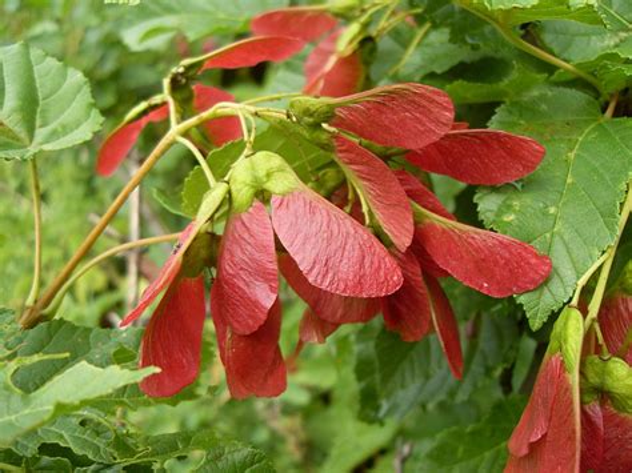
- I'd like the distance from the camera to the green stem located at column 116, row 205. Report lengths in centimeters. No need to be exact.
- Approximately 24 centimeters.
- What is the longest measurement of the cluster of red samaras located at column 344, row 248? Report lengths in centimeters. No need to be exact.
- Approximately 6 centimeters.
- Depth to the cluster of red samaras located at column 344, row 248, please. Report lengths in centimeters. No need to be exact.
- Approximately 21 centimeters.
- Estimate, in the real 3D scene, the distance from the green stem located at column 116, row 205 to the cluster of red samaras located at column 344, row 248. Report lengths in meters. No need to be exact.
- Approximately 0.05 meters.
